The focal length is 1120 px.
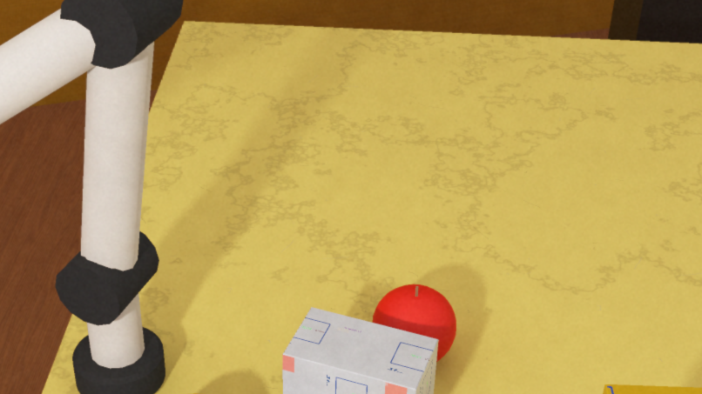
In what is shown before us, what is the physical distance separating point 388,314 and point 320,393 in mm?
105

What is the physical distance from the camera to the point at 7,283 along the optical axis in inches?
98.70

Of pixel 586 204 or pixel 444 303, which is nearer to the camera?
pixel 444 303

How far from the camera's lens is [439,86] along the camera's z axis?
4.808 feet

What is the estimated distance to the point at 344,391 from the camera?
3.012ft

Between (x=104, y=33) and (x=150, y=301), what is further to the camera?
(x=150, y=301)

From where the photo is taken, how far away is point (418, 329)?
0.98 metres

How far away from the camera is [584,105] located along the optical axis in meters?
1.43

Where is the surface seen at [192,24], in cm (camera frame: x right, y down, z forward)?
(-22.5, -24.5, 159.6)

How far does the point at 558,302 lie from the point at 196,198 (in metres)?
0.41

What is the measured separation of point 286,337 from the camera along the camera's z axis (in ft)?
3.46

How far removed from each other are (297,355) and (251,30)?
0.77 metres

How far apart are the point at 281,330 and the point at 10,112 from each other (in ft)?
1.24

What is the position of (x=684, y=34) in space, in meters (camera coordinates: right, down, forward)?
(0.630, -0.308, 2.115)

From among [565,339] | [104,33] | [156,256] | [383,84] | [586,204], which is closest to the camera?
[104,33]

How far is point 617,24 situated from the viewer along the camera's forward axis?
7.529ft

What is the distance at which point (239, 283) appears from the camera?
1.12 m

